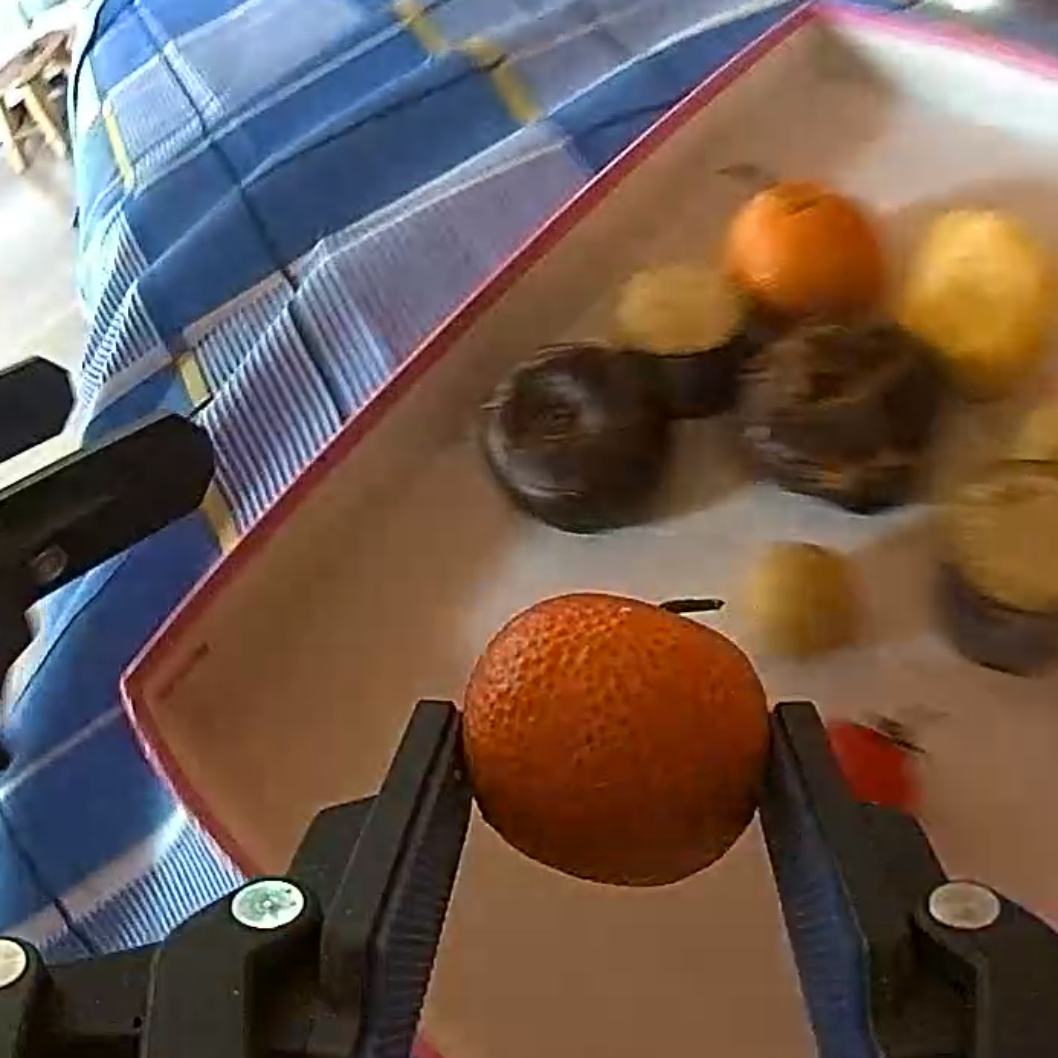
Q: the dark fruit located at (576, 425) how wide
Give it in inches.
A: Maybe 1.7 in.
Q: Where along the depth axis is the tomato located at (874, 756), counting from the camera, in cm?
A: I'd say 15.5 cm.
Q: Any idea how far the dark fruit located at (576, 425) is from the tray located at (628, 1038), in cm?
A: 13.2 cm
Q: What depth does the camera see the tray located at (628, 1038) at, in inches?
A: Somewhere near 6.2 in.
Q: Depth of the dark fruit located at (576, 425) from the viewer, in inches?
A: That's 8.3 in.
